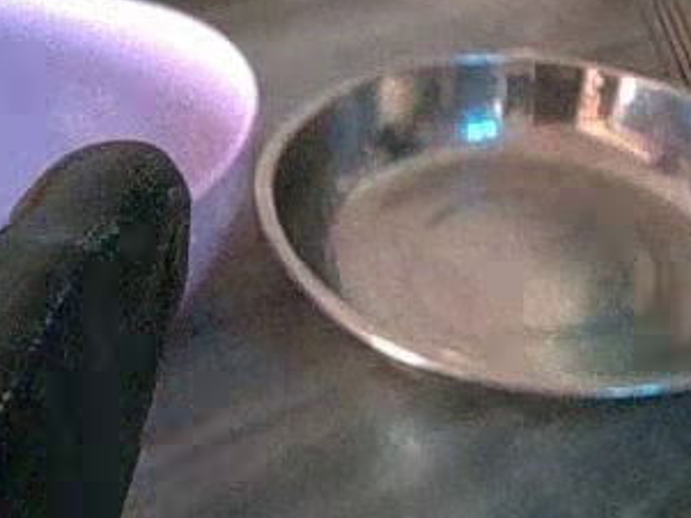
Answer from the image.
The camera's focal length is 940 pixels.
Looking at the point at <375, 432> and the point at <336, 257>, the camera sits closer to the point at <375, 432>.
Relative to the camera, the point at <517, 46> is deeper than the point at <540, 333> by fourteen centimetres.
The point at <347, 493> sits twenty-one centimetres from the camera.
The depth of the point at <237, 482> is twenty-one centimetres.
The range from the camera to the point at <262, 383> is twenty-four centimetres.
